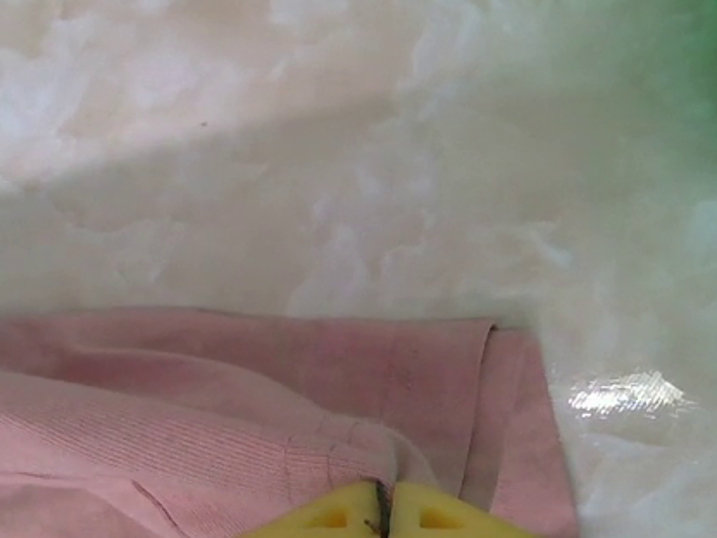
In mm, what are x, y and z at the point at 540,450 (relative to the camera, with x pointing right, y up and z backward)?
(54, -54, -200)

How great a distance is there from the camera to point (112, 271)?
232 millimetres

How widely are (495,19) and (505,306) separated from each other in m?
0.09

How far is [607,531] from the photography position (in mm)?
195

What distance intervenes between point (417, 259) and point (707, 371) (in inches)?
3.63

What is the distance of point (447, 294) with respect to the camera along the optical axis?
0.693 ft

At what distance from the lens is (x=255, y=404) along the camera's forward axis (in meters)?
0.20

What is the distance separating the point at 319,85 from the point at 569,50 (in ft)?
0.27

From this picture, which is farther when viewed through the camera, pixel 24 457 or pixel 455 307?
pixel 455 307

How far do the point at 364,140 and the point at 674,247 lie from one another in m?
0.10

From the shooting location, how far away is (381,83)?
0.729 feet

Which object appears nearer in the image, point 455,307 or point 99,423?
point 99,423

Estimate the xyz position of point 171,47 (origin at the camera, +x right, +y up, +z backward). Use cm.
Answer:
(-6.5, 7.7, -23.7)

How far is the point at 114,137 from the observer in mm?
238

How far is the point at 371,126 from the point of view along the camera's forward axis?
0.22 metres

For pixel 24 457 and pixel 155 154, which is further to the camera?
pixel 155 154

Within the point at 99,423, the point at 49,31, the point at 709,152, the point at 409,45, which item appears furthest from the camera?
the point at 49,31

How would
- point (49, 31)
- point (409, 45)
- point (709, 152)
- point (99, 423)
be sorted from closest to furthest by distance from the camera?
point (99, 423) < point (709, 152) < point (409, 45) < point (49, 31)

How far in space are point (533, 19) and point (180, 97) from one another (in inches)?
4.77

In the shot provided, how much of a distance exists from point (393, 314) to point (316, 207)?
43 millimetres

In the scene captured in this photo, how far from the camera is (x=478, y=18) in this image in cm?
21.9

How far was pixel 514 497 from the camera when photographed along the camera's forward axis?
0.20 metres

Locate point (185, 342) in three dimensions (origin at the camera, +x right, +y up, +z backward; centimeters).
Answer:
(-5.6, -2.4, -22.3)
